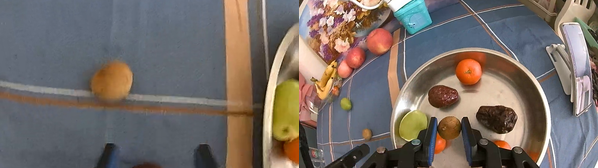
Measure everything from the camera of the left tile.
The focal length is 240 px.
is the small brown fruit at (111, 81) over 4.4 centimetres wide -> No
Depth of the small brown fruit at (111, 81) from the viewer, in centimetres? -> Around 14.1 centimetres
